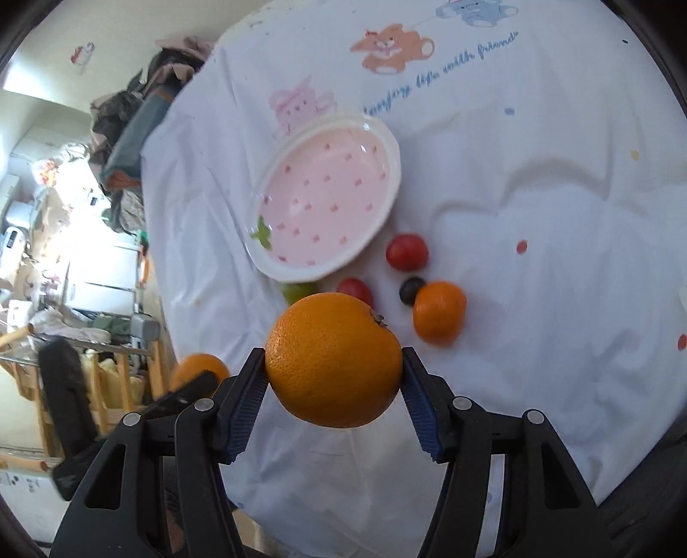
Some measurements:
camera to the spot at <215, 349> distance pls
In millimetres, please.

Around 306 millimetres.

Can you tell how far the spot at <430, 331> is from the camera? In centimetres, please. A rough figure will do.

Its depth is about 16 centimetres.

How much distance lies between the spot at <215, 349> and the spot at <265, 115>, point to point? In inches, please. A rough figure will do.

It comes to 15 inches.

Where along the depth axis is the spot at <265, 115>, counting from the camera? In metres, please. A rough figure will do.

The spot at <265, 115> sits about 0.36 metres away.

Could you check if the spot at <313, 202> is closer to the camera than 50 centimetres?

yep

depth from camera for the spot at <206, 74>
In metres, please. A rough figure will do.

Looks like 0.51 metres.

